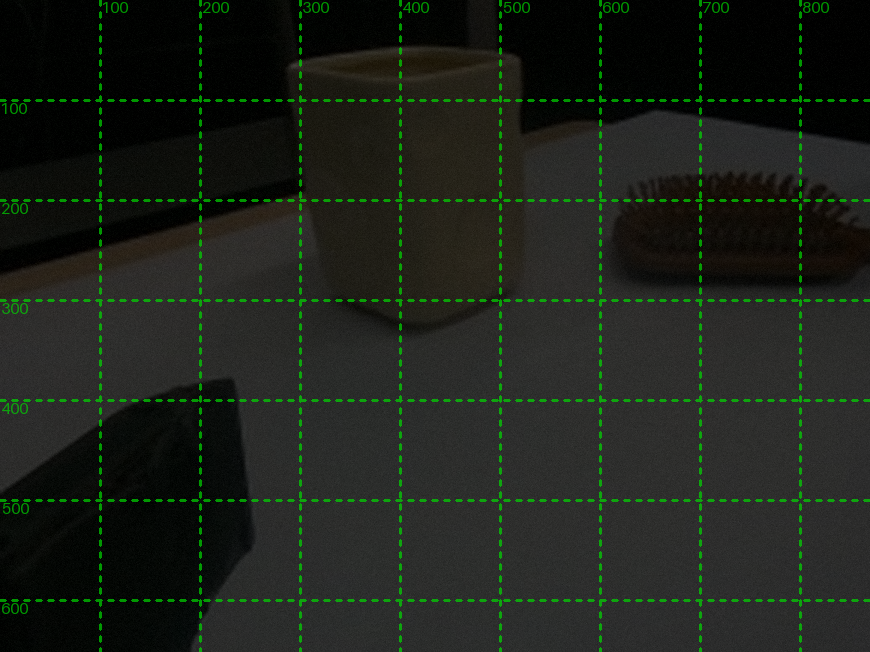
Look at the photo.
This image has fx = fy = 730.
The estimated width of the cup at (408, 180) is 3.8 inches.
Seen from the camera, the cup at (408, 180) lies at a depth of 11.6 inches.
